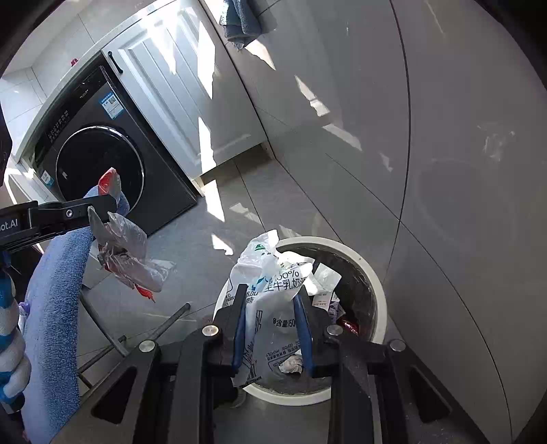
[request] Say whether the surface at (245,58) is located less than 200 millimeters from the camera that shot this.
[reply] No
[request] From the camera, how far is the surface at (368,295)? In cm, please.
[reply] Somewhere near 26.8 centimeters.
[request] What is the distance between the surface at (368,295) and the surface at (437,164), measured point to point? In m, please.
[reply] 0.200 meters or so.
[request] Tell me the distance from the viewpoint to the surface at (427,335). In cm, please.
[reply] The surface at (427,335) sits about 26.7 centimeters away.
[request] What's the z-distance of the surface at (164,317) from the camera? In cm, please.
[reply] Its depth is about 67.1 centimeters.
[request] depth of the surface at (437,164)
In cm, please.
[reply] Somewhere near 13.3 centimeters.
